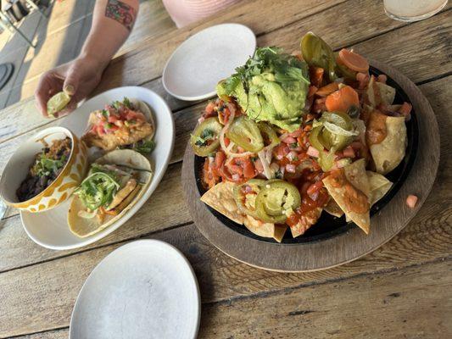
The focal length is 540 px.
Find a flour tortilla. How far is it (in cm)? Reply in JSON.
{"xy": [125, 205], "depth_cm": 78.4}
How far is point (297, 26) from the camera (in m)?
0.870
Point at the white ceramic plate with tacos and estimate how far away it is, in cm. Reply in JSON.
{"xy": [125, 161], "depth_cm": 83.2}
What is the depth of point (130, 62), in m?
1.054
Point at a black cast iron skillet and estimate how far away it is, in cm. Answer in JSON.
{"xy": [326, 219], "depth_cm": 62.4}
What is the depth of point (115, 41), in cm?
108.6
